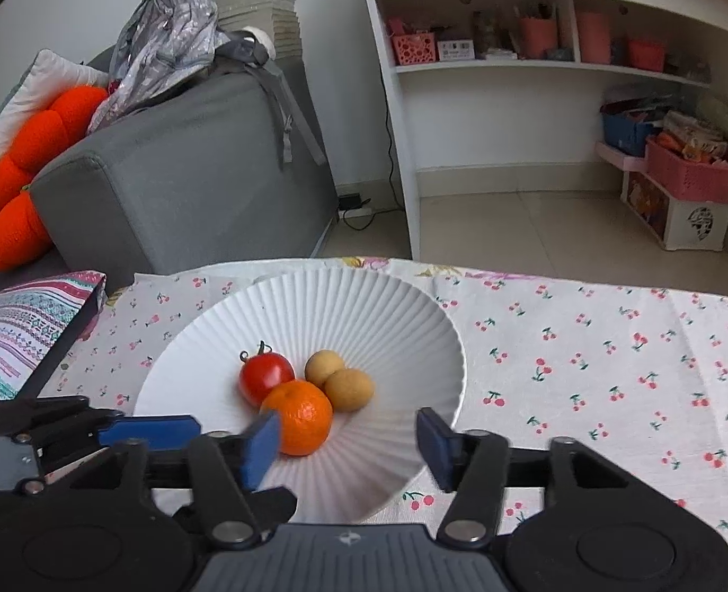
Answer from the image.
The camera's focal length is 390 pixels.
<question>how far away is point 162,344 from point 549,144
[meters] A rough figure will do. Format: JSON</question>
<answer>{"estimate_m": 1.23}</answer>
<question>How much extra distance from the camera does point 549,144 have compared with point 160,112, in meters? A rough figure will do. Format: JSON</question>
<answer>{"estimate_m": 0.66}</answer>
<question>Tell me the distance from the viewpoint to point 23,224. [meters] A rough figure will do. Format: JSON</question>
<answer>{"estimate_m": 0.46}</answer>
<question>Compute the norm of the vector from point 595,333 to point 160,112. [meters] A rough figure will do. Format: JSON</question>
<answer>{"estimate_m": 0.56}</answer>
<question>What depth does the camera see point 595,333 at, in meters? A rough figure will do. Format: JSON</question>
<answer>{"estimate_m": 0.26}</answer>
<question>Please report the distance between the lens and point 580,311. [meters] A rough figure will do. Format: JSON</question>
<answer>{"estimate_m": 0.28}</answer>
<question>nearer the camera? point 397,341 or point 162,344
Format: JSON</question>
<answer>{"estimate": "point 397,341"}</answer>
